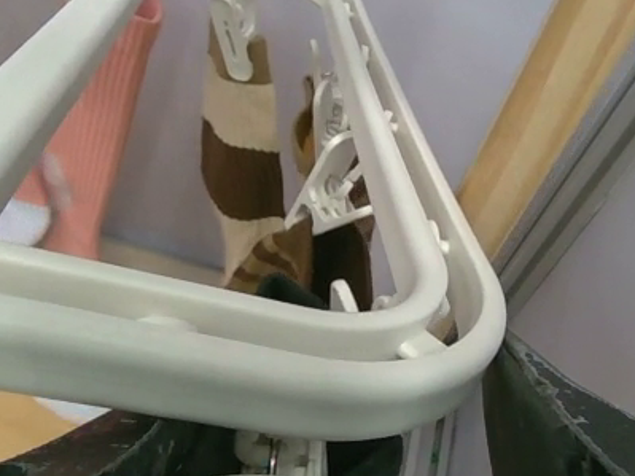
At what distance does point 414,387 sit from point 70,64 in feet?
0.371

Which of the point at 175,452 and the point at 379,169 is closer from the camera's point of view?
the point at 175,452

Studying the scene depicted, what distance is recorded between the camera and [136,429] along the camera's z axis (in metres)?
0.092

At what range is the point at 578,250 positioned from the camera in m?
0.539

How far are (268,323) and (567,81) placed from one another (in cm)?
8.5

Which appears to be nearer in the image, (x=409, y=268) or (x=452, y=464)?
(x=409, y=268)

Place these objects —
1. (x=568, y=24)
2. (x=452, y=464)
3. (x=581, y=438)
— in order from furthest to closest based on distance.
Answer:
(x=452, y=464) > (x=568, y=24) > (x=581, y=438)

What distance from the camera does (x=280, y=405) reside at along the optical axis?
0.100 m

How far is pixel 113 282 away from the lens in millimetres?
101

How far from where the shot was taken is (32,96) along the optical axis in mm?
147

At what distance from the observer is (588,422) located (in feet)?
0.291

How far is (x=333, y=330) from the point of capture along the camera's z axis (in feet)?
0.369

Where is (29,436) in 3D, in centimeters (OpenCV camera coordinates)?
(-23.4, 16.3, 58.6)

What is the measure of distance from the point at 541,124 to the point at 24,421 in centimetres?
55.9

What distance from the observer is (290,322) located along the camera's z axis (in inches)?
4.31

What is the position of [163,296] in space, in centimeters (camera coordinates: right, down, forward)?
(-2.2, 0.9, 10.3)

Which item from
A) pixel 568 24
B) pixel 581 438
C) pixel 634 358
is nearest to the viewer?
pixel 581 438

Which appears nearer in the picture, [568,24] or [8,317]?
[8,317]

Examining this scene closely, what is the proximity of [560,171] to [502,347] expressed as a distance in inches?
17.32

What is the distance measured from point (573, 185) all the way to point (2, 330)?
491 millimetres

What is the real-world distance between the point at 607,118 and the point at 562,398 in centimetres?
43.2

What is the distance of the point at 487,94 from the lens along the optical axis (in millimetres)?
504

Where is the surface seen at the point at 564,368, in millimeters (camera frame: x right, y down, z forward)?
(189, 100, 510)
